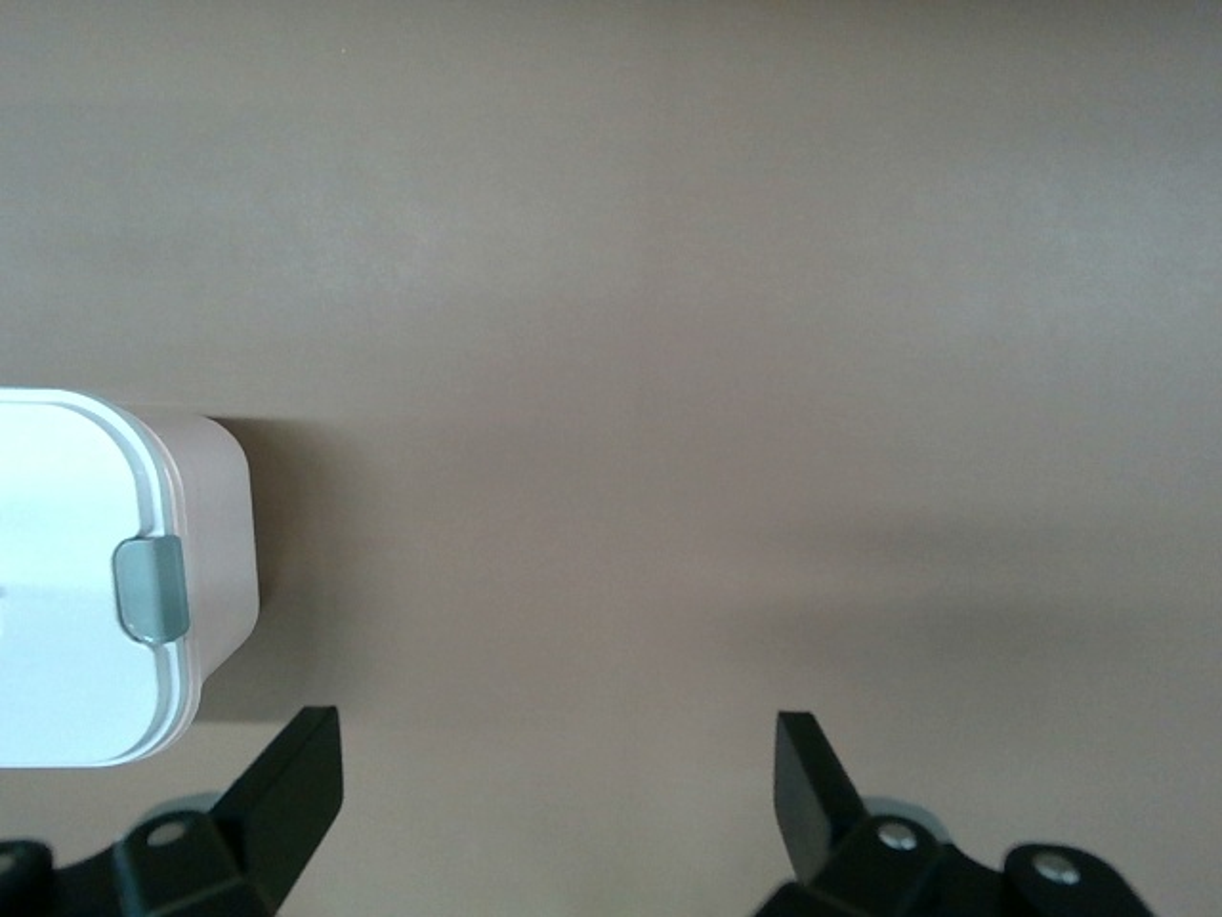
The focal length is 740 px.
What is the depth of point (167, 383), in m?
0.579
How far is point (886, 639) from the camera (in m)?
0.592
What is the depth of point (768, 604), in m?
0.591
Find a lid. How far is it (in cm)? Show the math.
Pixel: (96, 686)
Opposite edges: (96, 400), (96, 765)
Apparent size = 765 - 400 = 365 px
Physical size ~ 22.2 cm
Distance from the camera = focal length * physical size / apparent size = 740 * 22.2 / 365 = 45.0 cm
